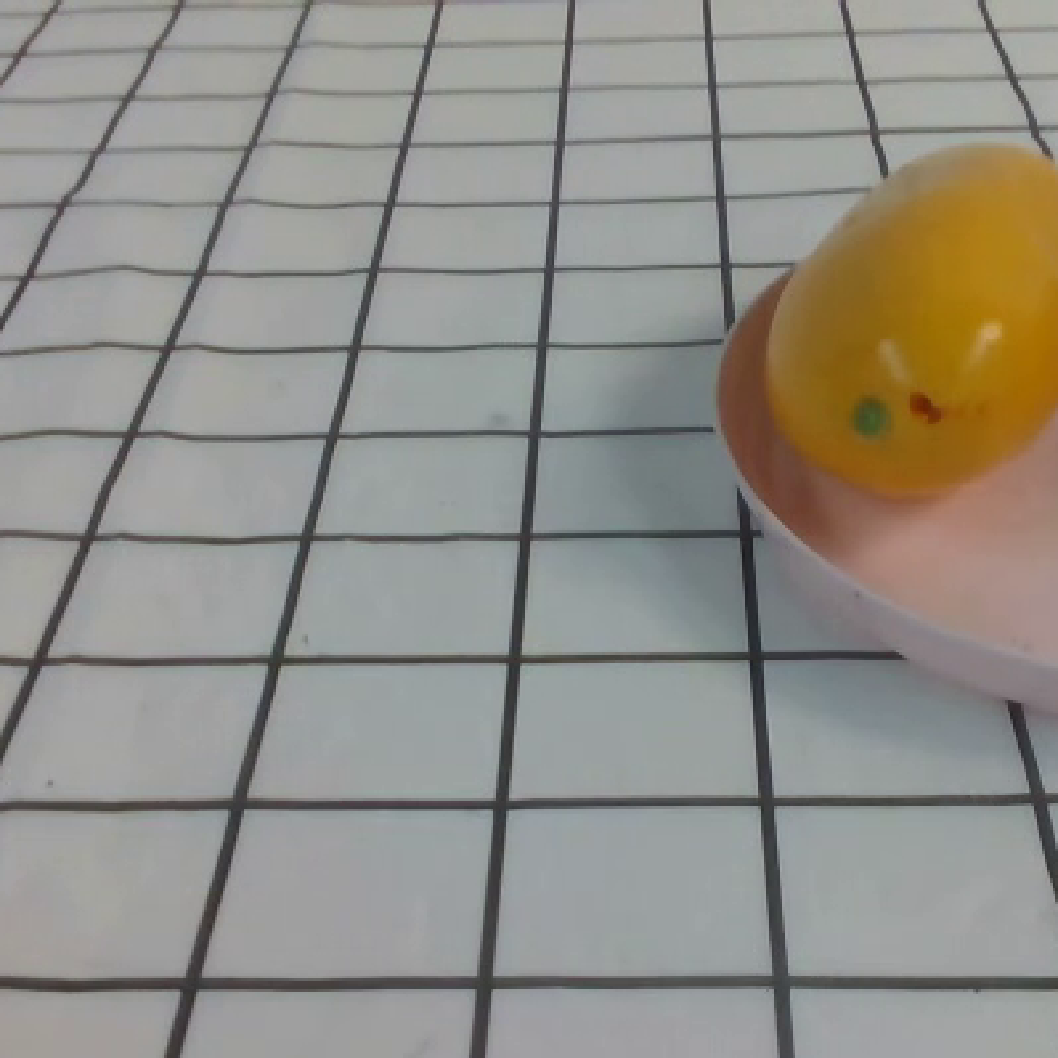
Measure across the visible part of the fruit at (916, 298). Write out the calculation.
Physical size ≈ 5.8 cm
Opposite edges: (840, 222), (1043, 425)
Size in the image = sqrt((1043 - 840)^2 + (425 - 222)^2) = 287 px
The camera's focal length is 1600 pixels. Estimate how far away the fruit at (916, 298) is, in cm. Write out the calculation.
Distance = focal length * physical size / size in the image = 1600 * 5.8 / 287 = 32.3 cm
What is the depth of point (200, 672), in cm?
32.3
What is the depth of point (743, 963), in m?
0.262
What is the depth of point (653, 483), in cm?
36.1
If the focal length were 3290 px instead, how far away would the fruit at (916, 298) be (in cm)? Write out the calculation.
Distance = focal length * physical size / size in the image = 3290 * 5.8 / 287 = 66.5 cm
